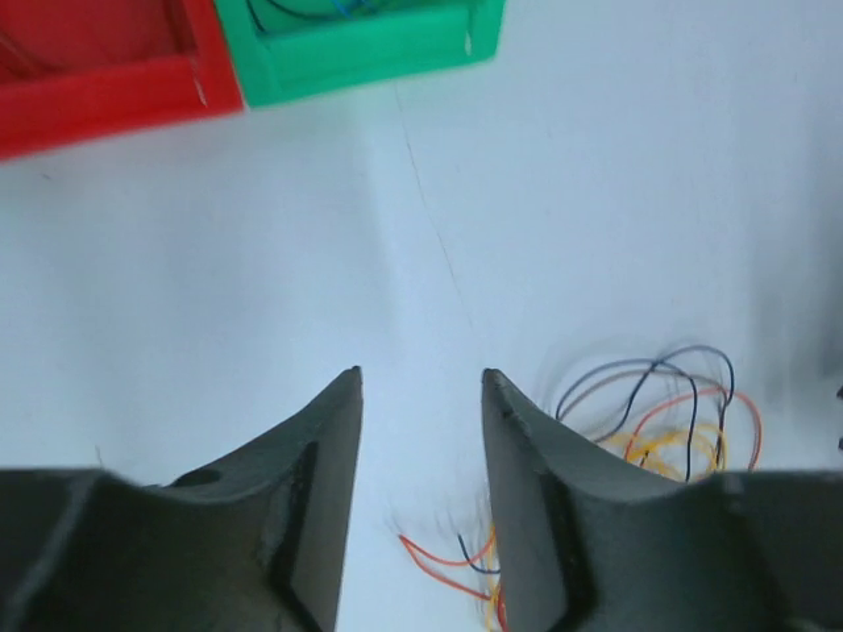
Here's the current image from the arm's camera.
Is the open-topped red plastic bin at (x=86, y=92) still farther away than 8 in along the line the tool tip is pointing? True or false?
False.
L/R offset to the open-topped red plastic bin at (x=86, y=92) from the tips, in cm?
Left: 13.2 cm.
